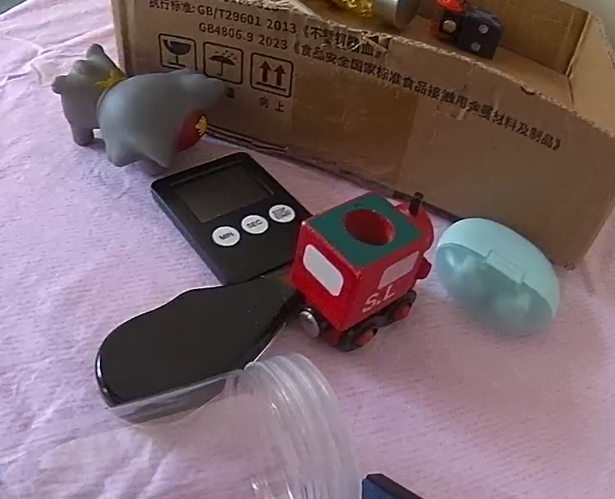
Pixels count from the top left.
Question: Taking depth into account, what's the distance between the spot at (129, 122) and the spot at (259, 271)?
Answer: 3 inches

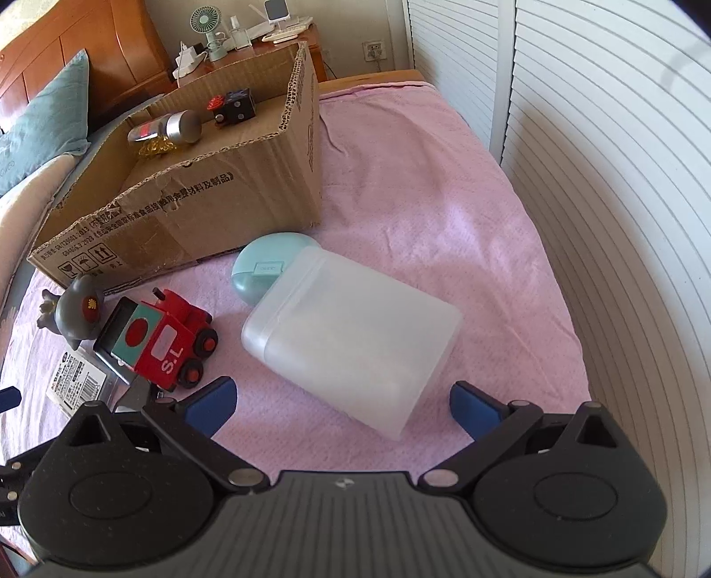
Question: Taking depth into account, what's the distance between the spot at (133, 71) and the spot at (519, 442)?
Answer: 51 inches

